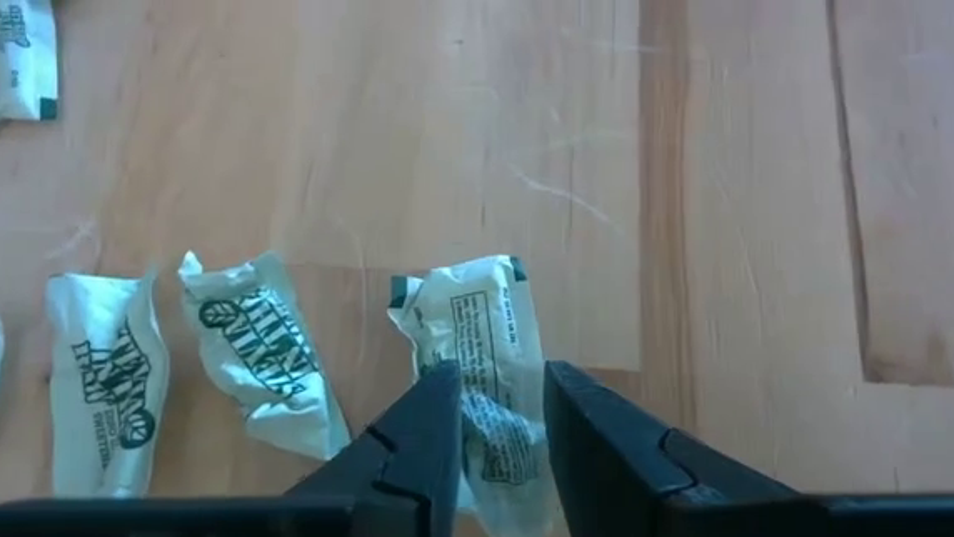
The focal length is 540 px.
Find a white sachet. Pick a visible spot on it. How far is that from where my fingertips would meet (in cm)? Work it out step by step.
Where the fingertips would meet: pixel (513, 390), depth: about 10.9 cm
White sachet: pixel (241, 307), depth: about 11.7 cm
Ahead = object depth - fingertip depth = 11.7 - 10.9 = 0.8 cm
Right of the fingertips: about -5.8 cm
Down from the fingertips: about -1.6 cm
Straight-line distance = sqrt(ahead^2 + right^2 + down^2) = sqrt(0.8^2 + (-5.8)^2 + (-1.6)^2) = 6.1 cm
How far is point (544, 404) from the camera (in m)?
0.109
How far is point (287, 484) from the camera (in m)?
0.115
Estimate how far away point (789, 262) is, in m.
0.115
